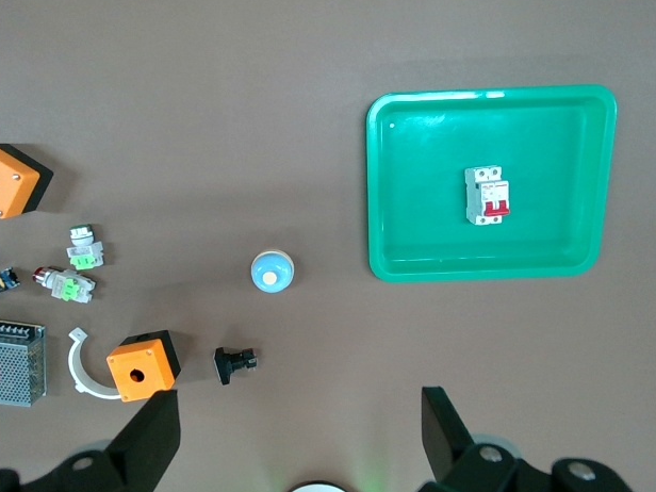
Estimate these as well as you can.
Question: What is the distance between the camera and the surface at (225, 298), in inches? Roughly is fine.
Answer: Around 25 inches.

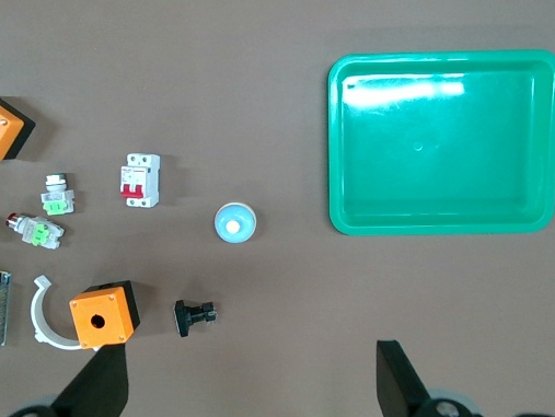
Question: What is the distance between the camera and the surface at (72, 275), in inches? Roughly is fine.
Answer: Around 27 inches.

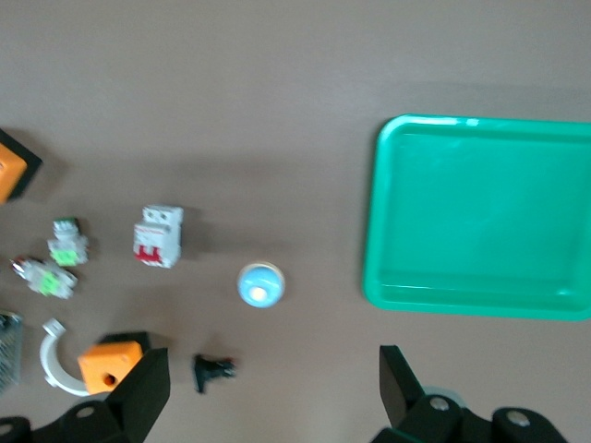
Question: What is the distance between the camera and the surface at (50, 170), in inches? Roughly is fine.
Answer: Around 19 inches.

